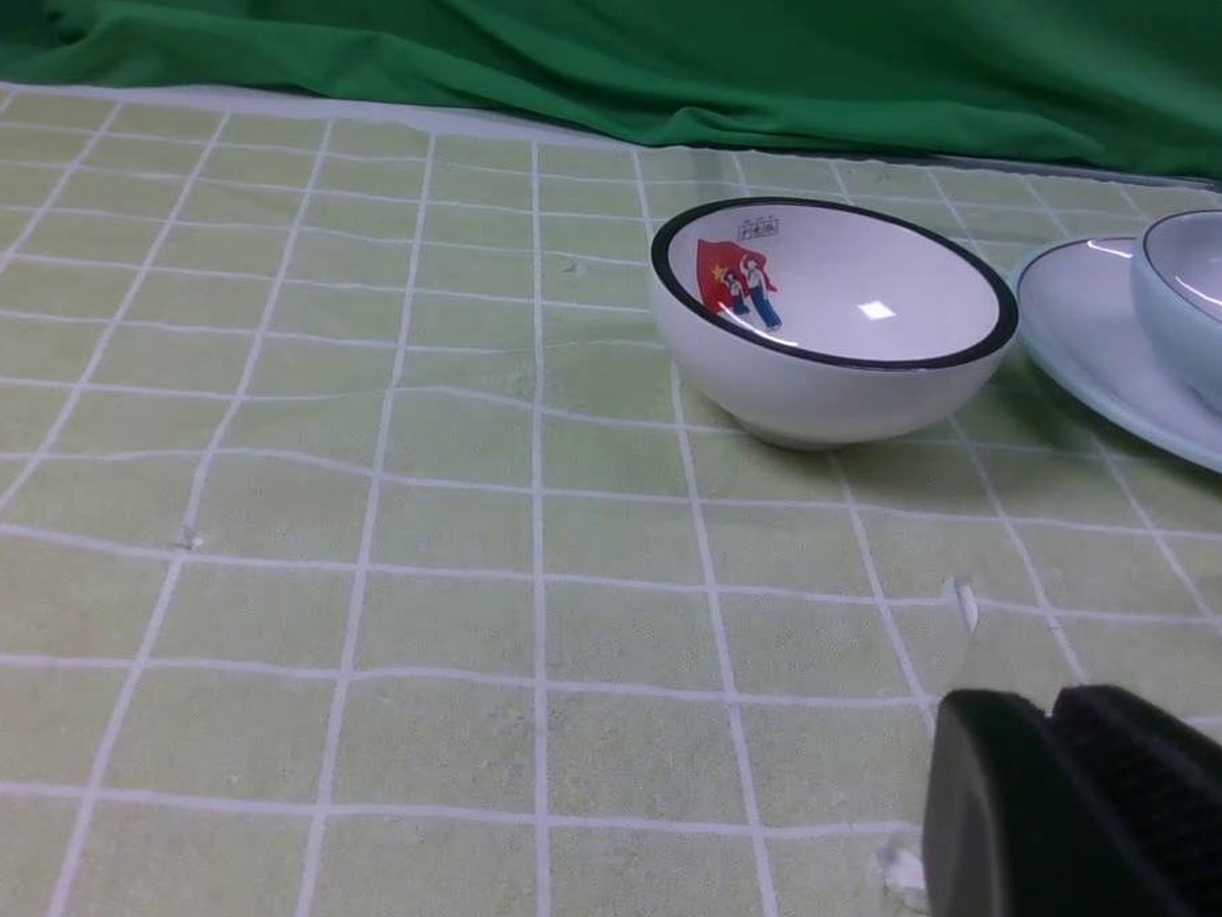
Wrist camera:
Hooking the bowl located at <834, 321> and towing it leftward across the picture would take it which way, away from the centre or toward the centre?
toward the centre
Is more or less of the bowl located at <834, 321> found on the photo's right half than on its left half?
more
